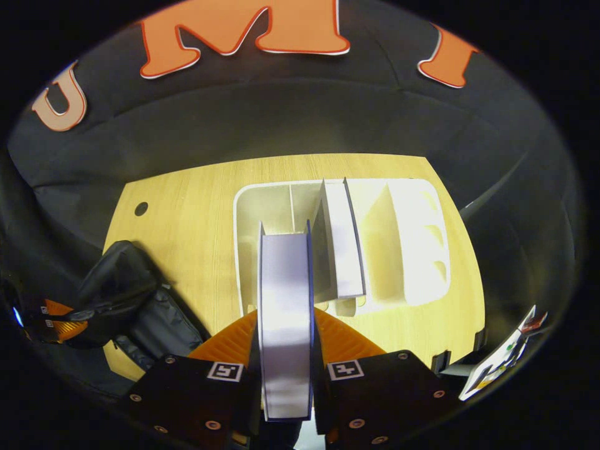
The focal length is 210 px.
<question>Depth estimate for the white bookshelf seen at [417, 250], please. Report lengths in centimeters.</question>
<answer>Roughly 29.0 centimeters from the viewpoint.</answer>
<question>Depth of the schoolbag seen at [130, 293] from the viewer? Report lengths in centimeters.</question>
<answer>I'd say 30.0 centimeters.</answer>
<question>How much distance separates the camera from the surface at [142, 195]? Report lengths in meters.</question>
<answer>0.520 meters.</answer>
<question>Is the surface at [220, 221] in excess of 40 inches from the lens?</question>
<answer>Nope</answer>
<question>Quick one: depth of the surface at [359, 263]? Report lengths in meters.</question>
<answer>Around 0.197 meters.</answer>
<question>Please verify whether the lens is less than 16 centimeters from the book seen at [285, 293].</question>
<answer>Yep</answer>
